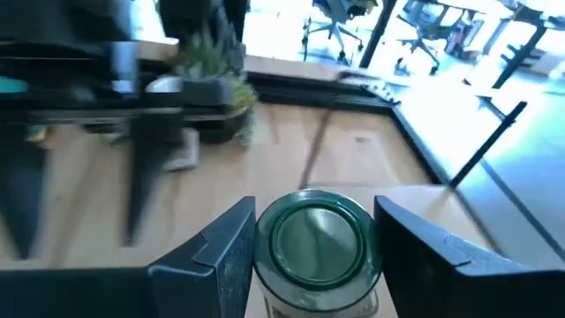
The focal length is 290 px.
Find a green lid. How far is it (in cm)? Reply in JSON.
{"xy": [318, 239], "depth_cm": 8.9}
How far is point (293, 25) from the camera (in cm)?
294.8
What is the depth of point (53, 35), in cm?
12.0
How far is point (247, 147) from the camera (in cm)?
41.1
